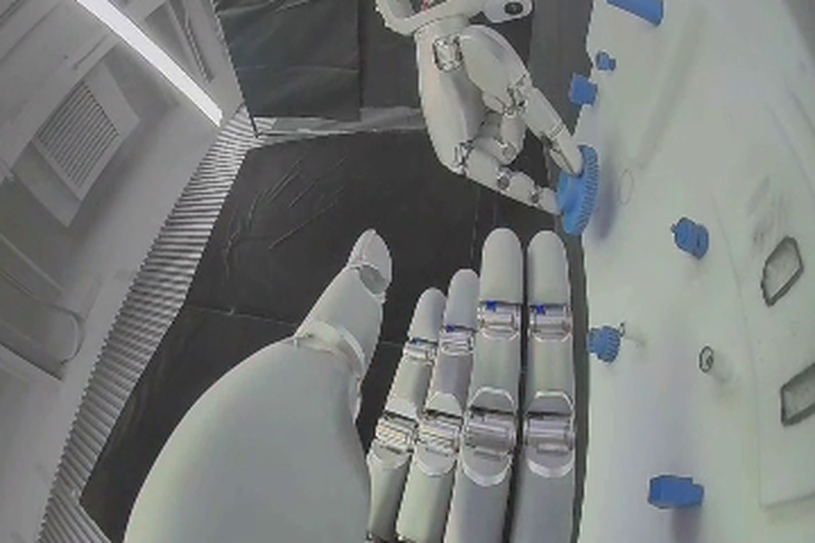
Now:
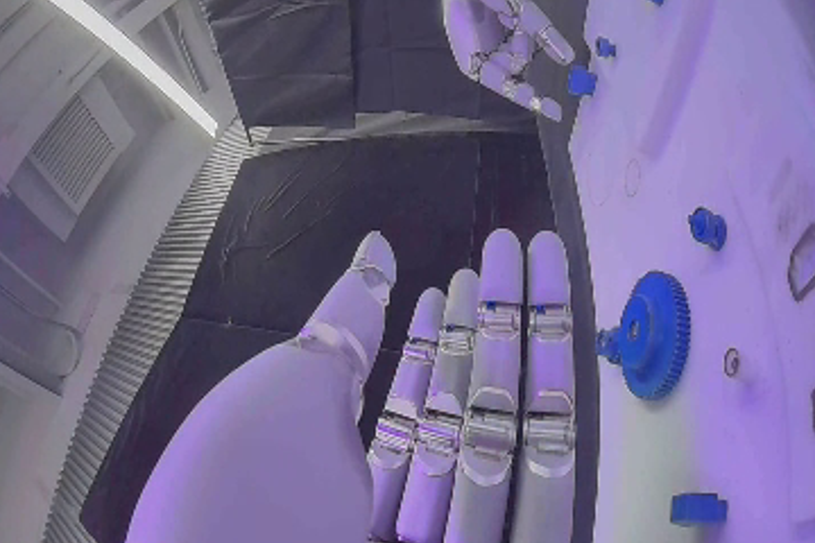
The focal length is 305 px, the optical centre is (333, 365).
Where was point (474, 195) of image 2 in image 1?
[476, 193]
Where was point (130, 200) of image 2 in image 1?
[133, 187]
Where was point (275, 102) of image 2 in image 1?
[281, 94]
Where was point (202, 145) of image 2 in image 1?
[207, 134]
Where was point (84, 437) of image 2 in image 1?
[85, 421]
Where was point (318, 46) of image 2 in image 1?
[325, 39]
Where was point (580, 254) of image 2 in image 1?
[578, 256]
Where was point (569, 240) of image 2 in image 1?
[568, 241]
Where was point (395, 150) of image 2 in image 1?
[399, 145]
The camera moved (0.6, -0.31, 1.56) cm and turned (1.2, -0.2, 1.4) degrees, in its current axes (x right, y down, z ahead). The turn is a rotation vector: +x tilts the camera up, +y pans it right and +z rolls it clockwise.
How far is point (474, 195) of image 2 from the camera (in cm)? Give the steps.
Same point in image 1: (476, 193)
Lens distortion: too large to triangulate
Depth by eye: about 85.1 cm
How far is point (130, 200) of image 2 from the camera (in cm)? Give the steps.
Same point in image 1: (133, 187)
Lens distortion: too large to triangulate
Depth by eye: about 171.8 cm
